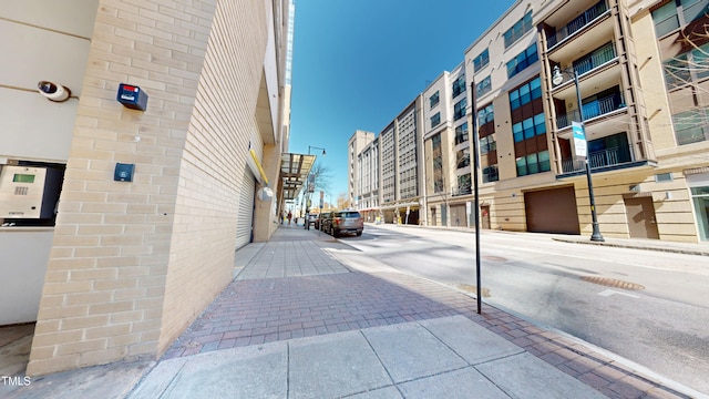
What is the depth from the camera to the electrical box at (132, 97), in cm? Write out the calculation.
Edges: (117, 94), (148, 100)
Real size across the line of sight ~ 30.3 cm
Apparent size = sqrt((148 - 117)**2 + (100 - 94)**2) = 32 px
Focal length ~ 230 px
Distance from the camera = focal length * real size / apparent size = 230 * 30.3 / 32 = 217.8 cm
